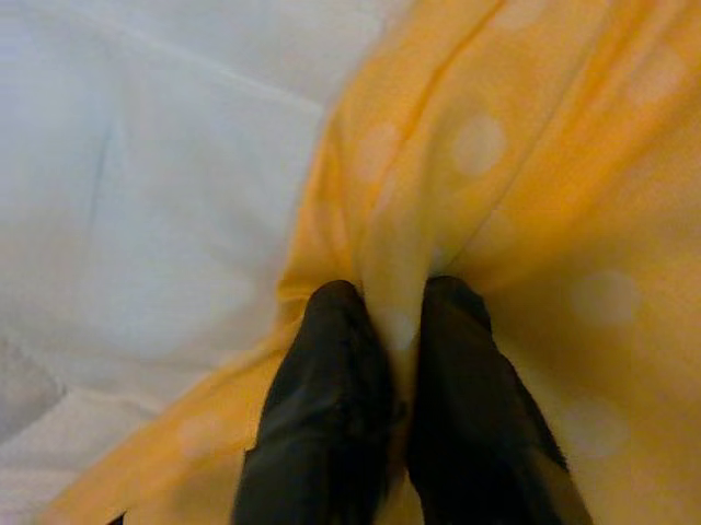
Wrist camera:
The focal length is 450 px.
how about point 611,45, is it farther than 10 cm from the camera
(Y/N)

N.

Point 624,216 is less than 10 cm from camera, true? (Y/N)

Y.

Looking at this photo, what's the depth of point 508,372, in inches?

2.5 in.

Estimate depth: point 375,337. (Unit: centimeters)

6.8 cm.

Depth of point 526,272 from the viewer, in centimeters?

8.8 cm.

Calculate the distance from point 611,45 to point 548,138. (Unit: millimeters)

18 mm.

